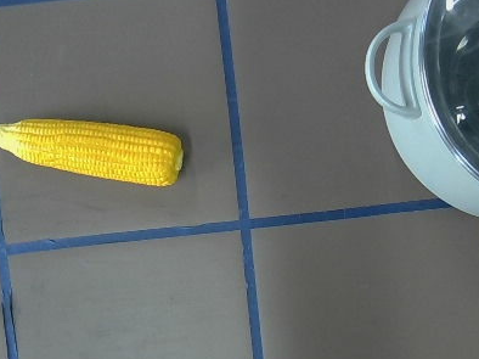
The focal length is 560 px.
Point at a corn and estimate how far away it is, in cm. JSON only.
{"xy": [110, 151], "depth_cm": 50.0}
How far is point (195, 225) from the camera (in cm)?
54.7
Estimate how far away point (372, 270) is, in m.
0.548
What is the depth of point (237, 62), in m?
0.541
